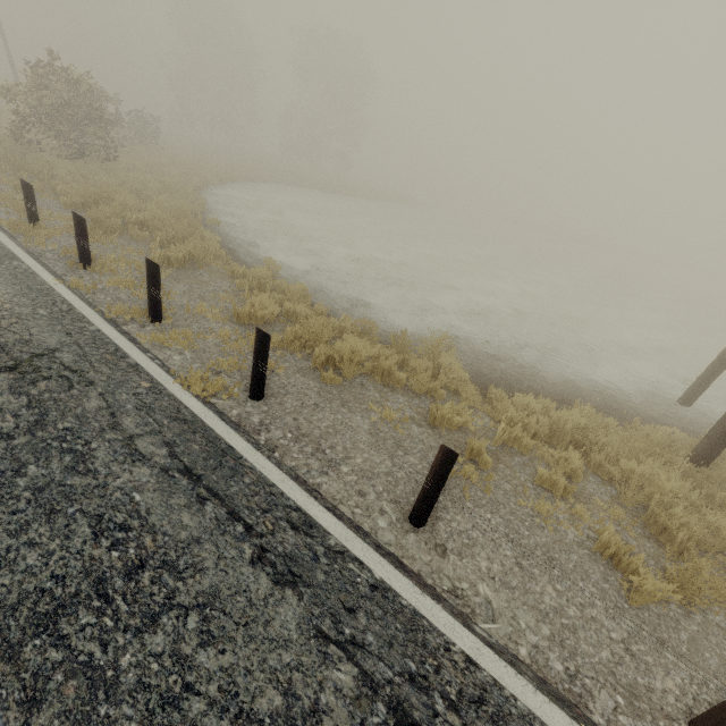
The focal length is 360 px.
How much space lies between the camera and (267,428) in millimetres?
4406

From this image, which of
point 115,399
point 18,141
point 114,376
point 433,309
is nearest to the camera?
point 115,399

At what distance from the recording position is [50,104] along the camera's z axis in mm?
14125

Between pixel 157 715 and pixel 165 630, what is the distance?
42 cm

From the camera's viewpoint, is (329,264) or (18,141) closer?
(329,264)

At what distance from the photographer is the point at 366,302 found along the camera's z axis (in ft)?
33.0

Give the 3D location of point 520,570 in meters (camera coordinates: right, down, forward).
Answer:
(1.54, 2.03, 3.56)

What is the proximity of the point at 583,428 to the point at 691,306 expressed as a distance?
30286 mm

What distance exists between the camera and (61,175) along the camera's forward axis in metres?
12.8

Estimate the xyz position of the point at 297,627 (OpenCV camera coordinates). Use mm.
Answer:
(-451, 1831, 2510)

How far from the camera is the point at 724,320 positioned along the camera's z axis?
82.1 feet

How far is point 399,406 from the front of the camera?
18.1 ft

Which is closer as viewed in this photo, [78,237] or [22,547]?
[22,547]

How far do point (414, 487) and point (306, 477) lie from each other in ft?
4.08

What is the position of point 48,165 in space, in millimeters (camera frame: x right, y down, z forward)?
(-11138, -7004, 12844)

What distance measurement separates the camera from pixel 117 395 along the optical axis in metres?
4.06

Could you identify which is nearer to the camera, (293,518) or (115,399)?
(293,518)

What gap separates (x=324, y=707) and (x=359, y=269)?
12.1m

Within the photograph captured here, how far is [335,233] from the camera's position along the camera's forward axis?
18141 millimetres

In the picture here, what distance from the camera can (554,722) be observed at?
243cm

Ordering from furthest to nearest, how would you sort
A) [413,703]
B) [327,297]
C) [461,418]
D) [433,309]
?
[433,309], [327,297], [461,418], [413,703]
